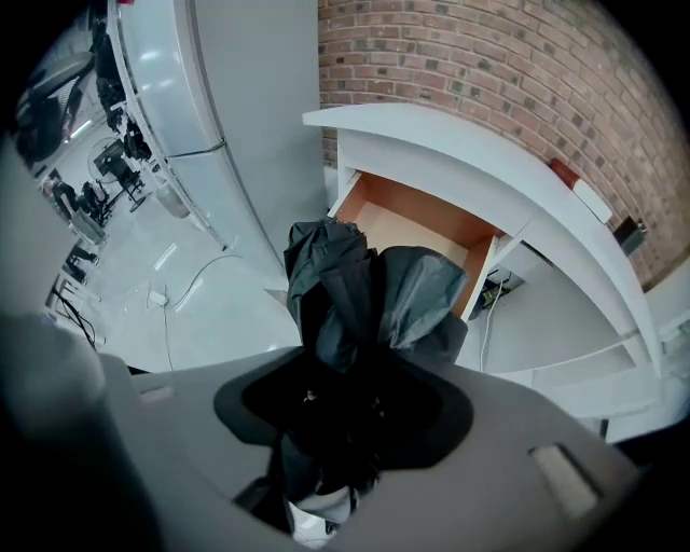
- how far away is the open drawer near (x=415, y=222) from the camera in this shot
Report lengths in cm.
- 35.8 cm.
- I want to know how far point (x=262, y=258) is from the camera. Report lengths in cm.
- 74.5 cm.
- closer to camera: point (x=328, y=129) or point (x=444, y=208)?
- Point (x=444, y=208).
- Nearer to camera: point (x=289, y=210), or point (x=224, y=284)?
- Point (x=289, y=210).
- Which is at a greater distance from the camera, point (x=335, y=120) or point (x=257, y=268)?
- Point (x=257, y=268).
